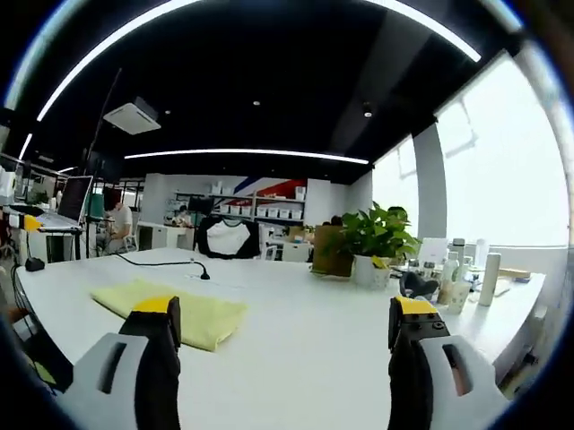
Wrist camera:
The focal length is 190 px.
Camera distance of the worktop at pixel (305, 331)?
347mm
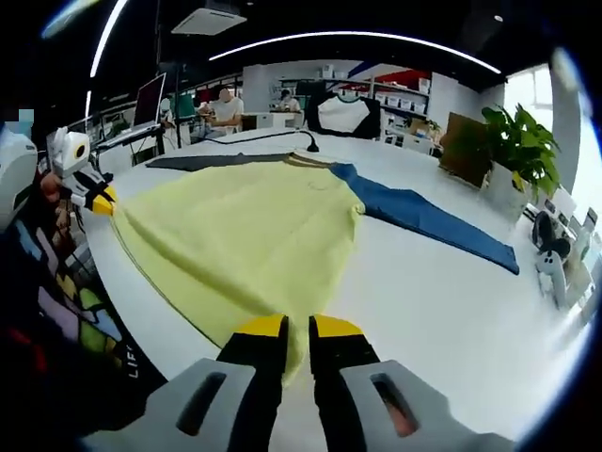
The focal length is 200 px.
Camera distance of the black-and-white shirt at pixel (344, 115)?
1050mm
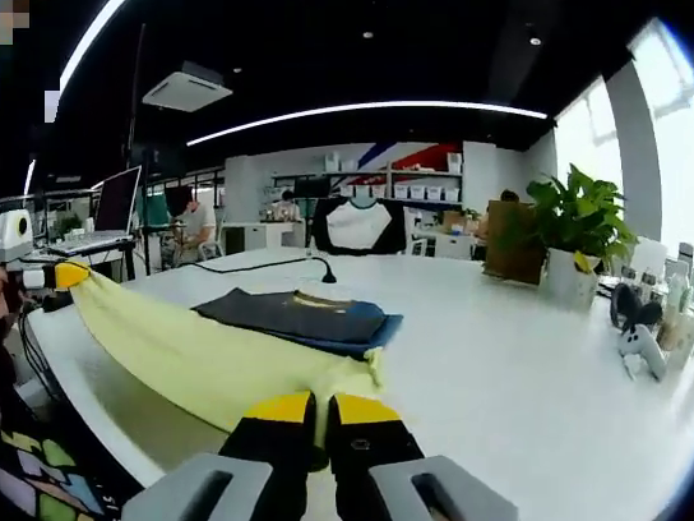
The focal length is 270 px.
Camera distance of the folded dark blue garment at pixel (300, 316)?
418mm
